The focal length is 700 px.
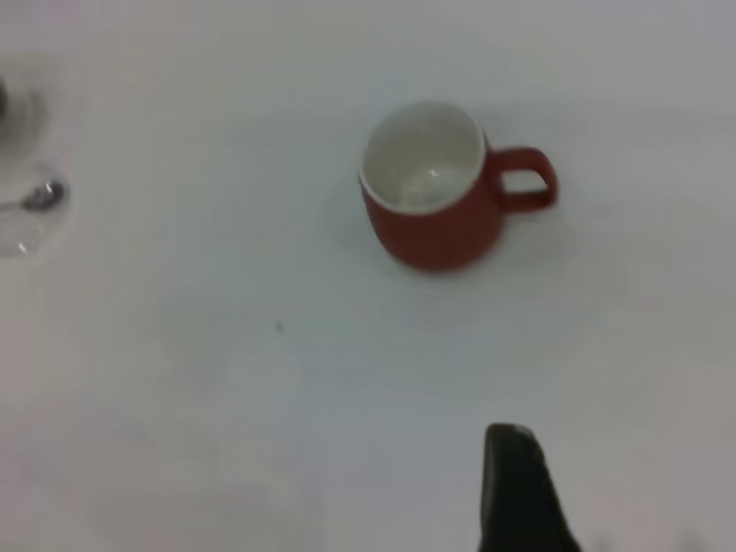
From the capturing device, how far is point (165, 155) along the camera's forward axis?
0.545 m

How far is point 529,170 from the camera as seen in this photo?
42.2 centimetres

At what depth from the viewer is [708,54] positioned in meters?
0.455

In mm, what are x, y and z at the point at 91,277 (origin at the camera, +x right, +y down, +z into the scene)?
(-199, -3, 519)

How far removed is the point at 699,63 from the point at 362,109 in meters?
0.224

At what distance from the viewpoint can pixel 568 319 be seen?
0.412m

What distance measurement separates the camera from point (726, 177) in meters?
0.420

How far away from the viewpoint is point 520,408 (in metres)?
0.400

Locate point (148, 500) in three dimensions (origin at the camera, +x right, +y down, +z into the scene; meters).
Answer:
(-0.133, 0.137, 0.440)

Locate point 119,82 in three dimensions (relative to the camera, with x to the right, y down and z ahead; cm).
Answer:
(-20.2, -16.7, 58.9)

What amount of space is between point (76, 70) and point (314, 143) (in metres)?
0.246

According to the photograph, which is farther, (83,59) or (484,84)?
(83,59)

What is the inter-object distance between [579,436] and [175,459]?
24.6 centimetres

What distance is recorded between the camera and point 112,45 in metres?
0.608

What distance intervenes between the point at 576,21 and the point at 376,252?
215 millimetres

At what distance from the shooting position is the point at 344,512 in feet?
1.327

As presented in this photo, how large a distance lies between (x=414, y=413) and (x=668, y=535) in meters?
0.146

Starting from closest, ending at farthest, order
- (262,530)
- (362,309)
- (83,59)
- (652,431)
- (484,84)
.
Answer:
(652,431) < (262,530) < (362,309) < (484,84) < (83,59)

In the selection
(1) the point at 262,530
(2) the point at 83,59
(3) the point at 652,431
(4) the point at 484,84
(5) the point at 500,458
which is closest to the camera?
(5) the point at 500,458

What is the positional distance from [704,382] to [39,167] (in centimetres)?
51.0

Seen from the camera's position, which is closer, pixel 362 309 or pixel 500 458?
pixel 500 458

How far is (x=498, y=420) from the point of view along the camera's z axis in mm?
400

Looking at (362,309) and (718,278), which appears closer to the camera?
(718,278)
